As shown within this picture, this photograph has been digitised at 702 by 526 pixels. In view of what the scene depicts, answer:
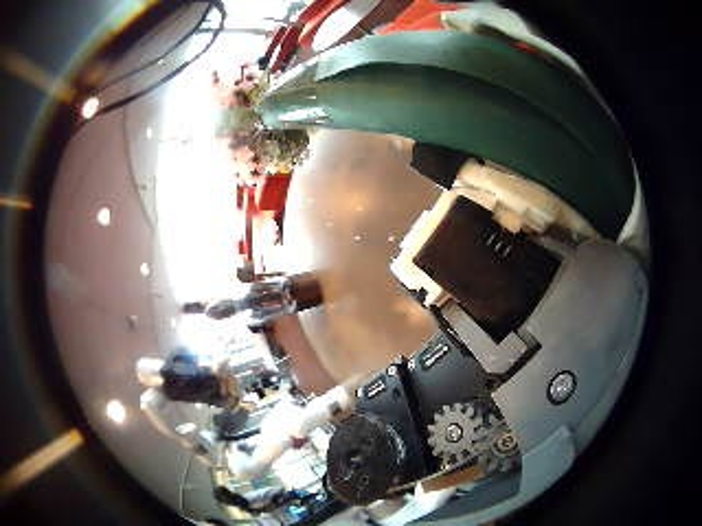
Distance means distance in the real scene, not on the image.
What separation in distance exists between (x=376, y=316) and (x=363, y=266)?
0.363 ft

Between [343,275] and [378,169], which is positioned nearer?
[378,169]

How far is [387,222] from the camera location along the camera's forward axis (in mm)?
284

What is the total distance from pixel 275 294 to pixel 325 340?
0.246 m

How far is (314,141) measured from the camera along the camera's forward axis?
418 mm

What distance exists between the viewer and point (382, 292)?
0.314 metres

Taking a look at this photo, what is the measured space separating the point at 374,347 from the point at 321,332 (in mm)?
248

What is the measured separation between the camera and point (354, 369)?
16.84 inches

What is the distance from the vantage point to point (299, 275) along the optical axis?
501 mm

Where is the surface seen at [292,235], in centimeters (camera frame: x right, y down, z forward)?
(-20.0, -8.8, 60.6)

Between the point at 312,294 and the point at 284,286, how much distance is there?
0.089 metres

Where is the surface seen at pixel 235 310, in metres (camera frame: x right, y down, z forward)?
(-0.279, 0.130, 0.361)

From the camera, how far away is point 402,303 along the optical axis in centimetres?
28.2

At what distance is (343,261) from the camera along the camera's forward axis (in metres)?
0.394

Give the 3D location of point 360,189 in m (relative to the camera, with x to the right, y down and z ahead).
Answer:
(0.030, -0.140, 0.319)

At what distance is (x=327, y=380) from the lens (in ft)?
7.782

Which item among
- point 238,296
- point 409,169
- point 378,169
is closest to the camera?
point 409,169

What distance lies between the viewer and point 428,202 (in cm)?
22.0

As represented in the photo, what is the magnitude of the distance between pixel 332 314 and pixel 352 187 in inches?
13.59

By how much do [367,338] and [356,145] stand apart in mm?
431

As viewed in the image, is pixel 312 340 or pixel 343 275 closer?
pixel 343 275

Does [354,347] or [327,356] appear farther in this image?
[327,356]

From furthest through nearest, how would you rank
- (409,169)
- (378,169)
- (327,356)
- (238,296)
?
1. (327,356)
2. (238,296)
3. (378,169)
4. (409,169)
